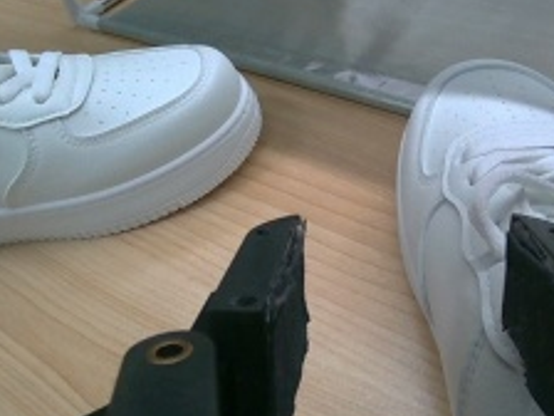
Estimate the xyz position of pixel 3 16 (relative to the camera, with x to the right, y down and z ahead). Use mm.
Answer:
(-235, -167, 518)

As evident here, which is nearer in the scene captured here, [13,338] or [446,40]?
[13,338]

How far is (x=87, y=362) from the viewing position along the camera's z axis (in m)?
0.25

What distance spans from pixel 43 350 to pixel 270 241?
204 millimetres

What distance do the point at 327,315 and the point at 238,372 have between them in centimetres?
16.4

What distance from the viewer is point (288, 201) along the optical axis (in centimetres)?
28.7

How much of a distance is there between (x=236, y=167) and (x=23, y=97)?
4.05 inches

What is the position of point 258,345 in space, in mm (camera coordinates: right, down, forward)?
(-2, 19, 74)

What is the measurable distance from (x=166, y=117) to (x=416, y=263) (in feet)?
0.47

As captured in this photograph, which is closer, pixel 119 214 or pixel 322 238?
pixel 322 238

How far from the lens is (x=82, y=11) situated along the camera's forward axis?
47.0 centimetres

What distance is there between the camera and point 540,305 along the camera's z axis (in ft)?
0.26

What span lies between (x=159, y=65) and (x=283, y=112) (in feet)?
0.27

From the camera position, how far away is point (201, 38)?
418 millimetres

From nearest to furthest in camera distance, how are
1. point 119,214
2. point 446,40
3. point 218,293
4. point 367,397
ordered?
point 218,293 → point 367,397 → point 119,214 → point 446,40

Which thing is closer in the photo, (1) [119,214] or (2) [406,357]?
(2) [406,357]

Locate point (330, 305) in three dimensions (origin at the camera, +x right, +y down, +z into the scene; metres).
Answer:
(0.024, 0.044, 0.238)

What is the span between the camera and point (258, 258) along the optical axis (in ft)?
0.29

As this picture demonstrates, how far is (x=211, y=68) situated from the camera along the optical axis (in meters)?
0.28

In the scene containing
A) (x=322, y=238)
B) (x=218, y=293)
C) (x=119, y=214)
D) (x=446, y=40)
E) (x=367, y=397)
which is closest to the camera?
(x=218, y=293)

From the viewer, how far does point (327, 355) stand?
22.2cm

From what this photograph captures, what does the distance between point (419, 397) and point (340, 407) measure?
0.03 meters

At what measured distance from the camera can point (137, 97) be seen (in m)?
0.27
